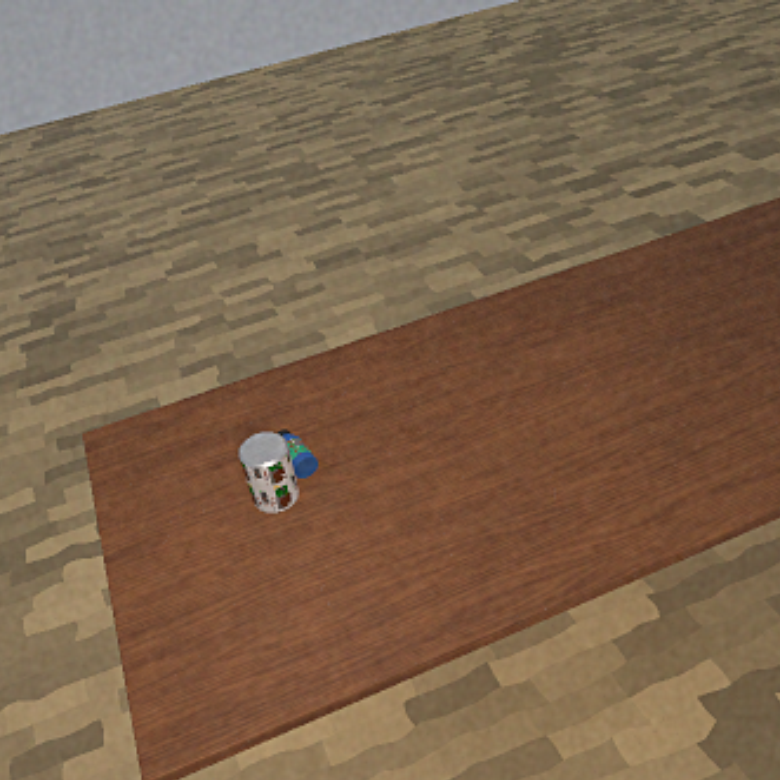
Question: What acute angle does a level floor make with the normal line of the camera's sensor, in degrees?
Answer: 40°

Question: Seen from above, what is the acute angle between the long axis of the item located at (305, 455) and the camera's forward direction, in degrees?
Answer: 30°

